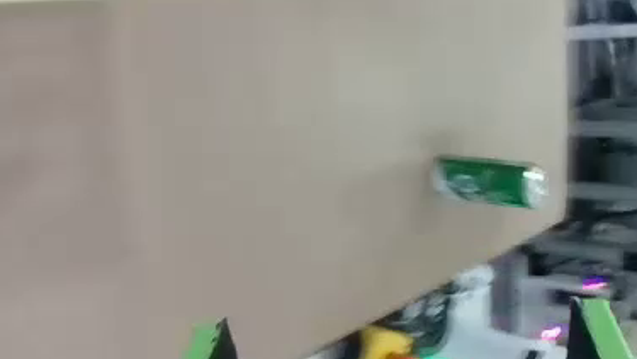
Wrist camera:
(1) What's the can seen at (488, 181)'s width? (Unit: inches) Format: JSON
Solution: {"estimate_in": 1.9}
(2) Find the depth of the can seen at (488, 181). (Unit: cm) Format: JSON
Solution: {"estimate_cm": 67.3}
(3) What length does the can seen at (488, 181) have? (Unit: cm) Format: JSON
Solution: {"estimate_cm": 13.6}
